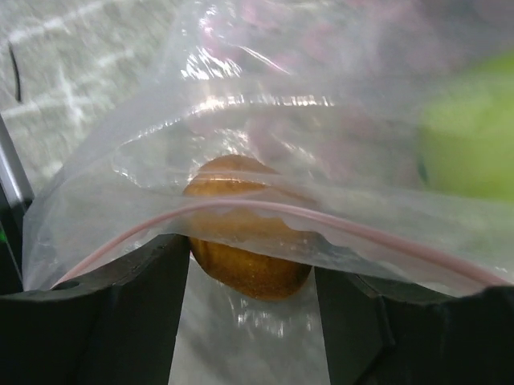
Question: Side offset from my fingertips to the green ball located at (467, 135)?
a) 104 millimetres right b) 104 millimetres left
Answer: a) 104 millimetres right

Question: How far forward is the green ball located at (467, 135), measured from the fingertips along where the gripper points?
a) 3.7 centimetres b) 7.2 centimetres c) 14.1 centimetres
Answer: a) 3.7 centimetres

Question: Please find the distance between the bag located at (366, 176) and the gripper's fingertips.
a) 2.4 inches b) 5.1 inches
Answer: a) 2.4 inches

